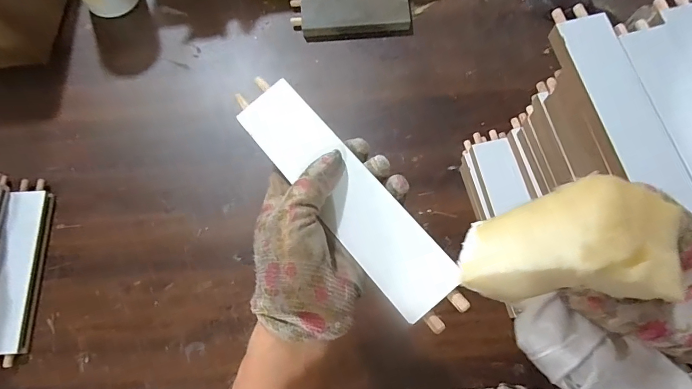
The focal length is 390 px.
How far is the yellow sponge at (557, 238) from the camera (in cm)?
20.7
